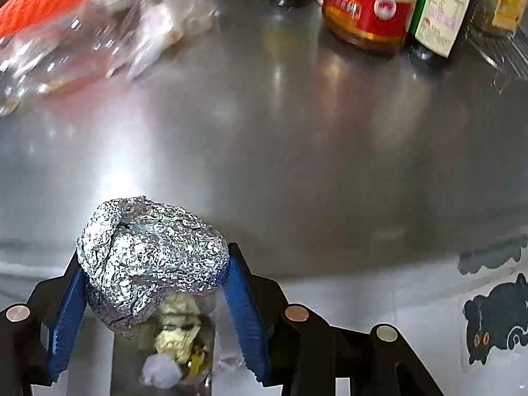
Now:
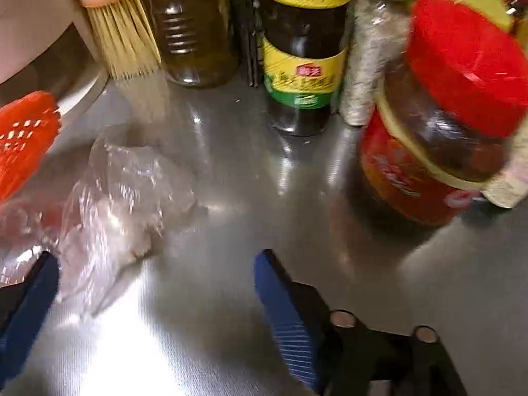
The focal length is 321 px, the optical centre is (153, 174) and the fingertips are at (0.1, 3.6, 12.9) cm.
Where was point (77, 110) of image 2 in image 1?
out of view
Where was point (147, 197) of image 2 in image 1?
[188, 0]
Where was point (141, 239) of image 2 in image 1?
[179, 26]
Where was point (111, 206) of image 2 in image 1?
[164, 3]
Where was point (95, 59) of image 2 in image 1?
out of view
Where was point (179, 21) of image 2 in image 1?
out of view
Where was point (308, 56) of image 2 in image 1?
out of view
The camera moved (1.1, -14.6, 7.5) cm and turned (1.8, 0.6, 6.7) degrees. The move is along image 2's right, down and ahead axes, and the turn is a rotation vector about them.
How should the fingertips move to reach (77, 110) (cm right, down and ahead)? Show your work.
Same point in image 1: out of view, so can't triangulate
Estimated depth ≈ 26.1 cm
Right of the camera ≈ -6.3 cm
Down from the camera ≈ -5.4 cm
Offset = (right, down, depth) − fingertips = (-6.3, -5.4, 26.1) − (0.1, 3.6, 12.9) = (-6.4, -9.0, 13.2) cm
Is that point where the fingertips would close? no
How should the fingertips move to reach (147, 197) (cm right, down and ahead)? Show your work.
Same point in image 1: (188, 0)
Lens distortion: too large to triangulate
Estimated depth ≈ 15.4 cm
Right of the camera = (x − centre x) × depth ÷ focal length = (147 − 153) × 15.4 ÷ 321 = -0.3 cm
Down from the camera = (y − centre y) × depth ÷ focal length = (197 − 174) × 15.4 ÷ 321 = 1.1 cm
Offset = (right, down, depth) − fingertips = (-0.3, 1.1, 15.4) − (0.1, 3.6, 12.9) = (-0.4, -2.5, 2.5) cm
Is that point where the fingertips would close? no
